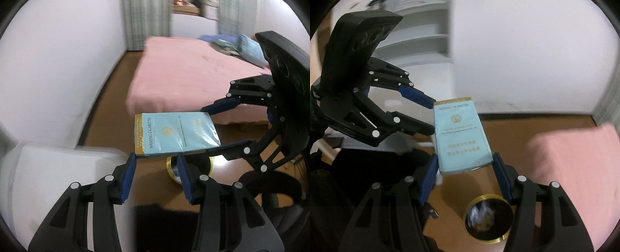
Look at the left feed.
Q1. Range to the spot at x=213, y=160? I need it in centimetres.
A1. around 82.2 cm

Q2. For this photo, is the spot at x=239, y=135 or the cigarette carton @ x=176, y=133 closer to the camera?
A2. the cigarette carton @ x=176, y=133

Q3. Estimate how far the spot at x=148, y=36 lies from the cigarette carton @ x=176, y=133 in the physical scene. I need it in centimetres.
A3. around 298.2 cm

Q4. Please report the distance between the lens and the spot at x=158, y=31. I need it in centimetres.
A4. around 213.6 cm

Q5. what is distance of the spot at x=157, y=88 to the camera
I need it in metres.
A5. around 0.682 m

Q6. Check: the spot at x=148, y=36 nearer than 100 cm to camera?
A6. no

